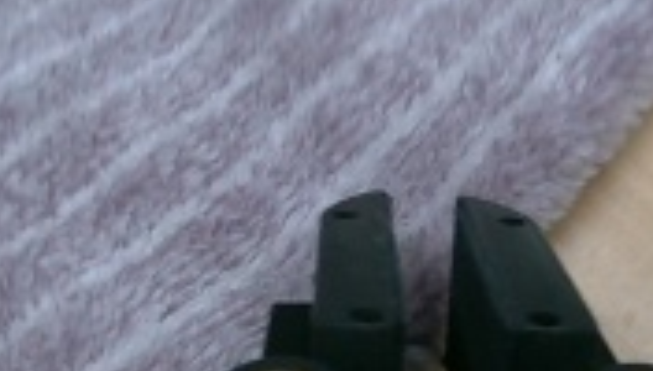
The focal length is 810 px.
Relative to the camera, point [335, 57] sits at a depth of 13 cm.
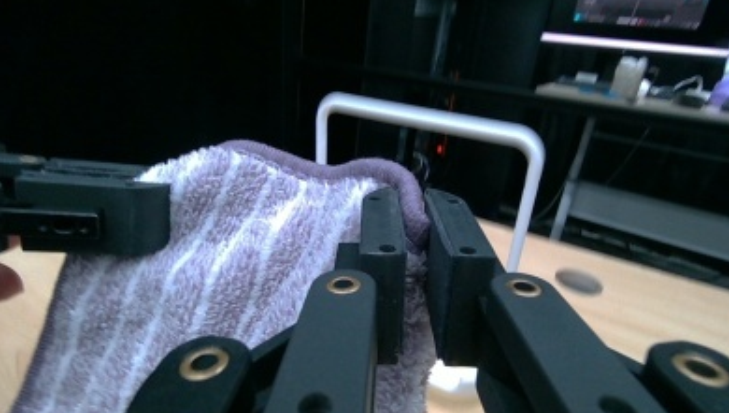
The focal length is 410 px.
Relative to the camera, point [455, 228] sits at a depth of 9 cm.
